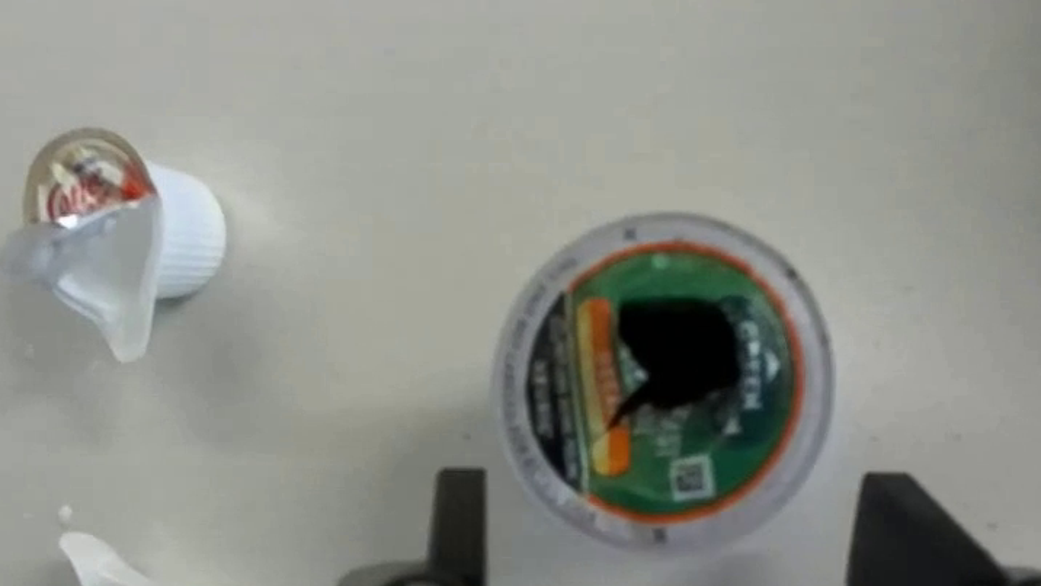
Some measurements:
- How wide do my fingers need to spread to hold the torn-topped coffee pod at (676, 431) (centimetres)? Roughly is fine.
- 5cm
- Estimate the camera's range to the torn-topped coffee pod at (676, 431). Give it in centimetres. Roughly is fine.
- 15cm
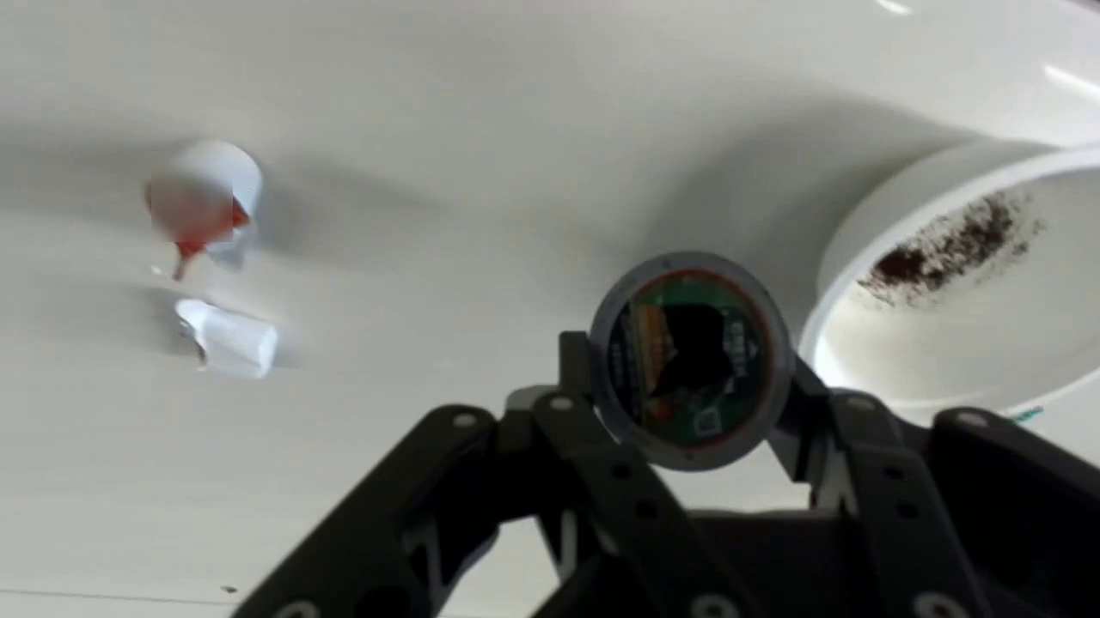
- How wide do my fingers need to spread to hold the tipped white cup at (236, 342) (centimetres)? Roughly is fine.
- 3cm
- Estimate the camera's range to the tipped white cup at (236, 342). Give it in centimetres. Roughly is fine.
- 29cm
